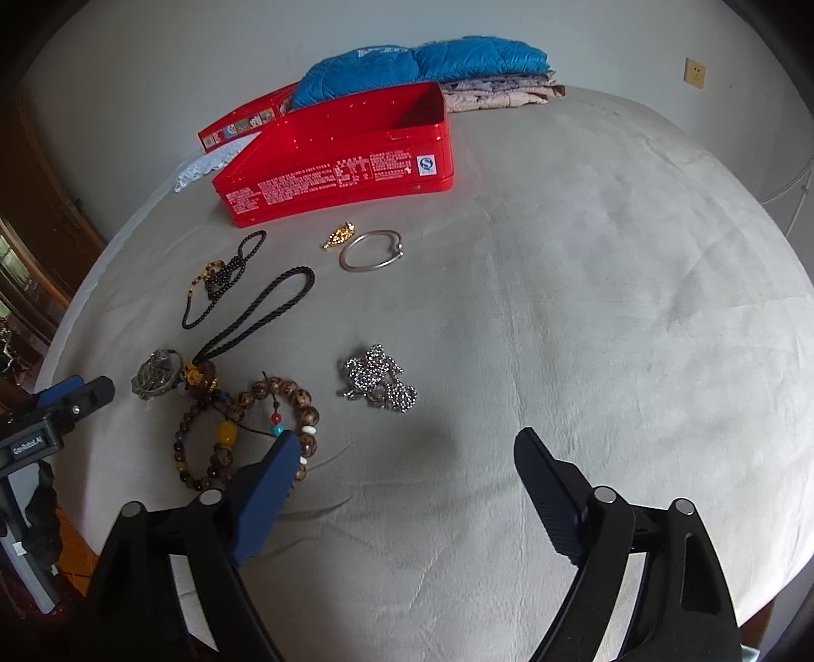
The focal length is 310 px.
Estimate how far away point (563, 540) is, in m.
0.068
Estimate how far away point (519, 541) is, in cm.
11.8
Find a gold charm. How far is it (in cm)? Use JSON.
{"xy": [340, 235], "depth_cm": 24.2}
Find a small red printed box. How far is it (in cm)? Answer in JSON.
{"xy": [377, 143], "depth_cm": 22.4}
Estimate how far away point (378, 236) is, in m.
0.239
